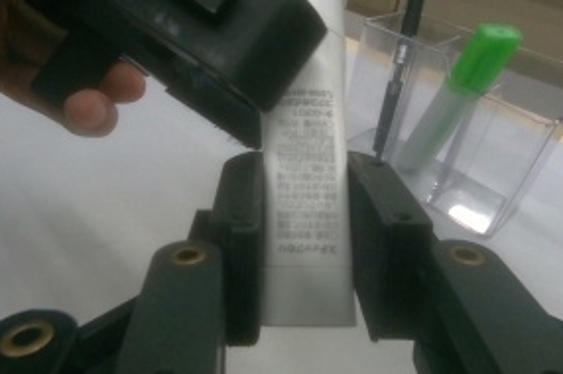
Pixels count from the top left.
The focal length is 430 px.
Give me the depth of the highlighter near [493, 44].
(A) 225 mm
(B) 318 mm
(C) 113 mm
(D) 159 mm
A
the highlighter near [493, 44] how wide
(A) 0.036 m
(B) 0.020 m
B
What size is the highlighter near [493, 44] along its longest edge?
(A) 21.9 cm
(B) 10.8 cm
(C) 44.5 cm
B
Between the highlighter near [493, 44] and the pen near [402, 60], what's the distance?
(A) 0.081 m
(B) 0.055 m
B
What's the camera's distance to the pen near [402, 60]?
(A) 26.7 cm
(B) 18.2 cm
A
